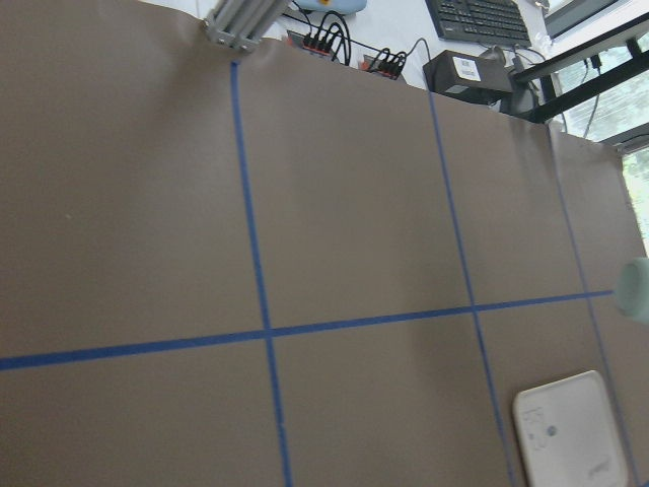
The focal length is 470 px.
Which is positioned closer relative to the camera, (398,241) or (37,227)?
(37,227)

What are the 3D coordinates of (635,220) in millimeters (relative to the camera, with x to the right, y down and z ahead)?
(888, -71, 1341)

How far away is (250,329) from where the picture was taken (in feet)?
1.806

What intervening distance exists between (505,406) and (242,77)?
0.668m

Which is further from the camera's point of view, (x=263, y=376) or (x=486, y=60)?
(x=486, y=60)

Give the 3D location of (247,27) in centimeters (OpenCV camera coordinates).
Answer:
(-9.6, -27.3, 59.0)

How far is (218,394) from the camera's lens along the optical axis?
510 millimetres

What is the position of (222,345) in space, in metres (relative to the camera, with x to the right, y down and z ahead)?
(-0.114, 0.112, 0.526)

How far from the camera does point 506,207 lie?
3.101 ft

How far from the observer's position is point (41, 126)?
465 mm

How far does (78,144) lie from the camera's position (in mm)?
483

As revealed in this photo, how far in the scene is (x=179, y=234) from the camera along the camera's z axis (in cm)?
52.5

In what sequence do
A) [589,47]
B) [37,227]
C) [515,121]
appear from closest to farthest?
[37,227]
[589,47]
[515,121]

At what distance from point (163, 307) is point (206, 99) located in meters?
0.263

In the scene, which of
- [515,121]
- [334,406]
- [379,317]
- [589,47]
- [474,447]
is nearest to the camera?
[334,406]

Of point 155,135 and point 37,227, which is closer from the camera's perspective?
point 37,227

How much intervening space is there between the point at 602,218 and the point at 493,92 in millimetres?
442

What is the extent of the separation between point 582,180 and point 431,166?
58.7 cm

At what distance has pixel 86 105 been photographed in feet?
1.628

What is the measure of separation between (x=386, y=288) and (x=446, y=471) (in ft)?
0.911

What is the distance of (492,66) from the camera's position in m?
1.112

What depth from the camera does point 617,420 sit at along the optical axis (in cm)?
100.8

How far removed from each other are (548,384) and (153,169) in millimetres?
784
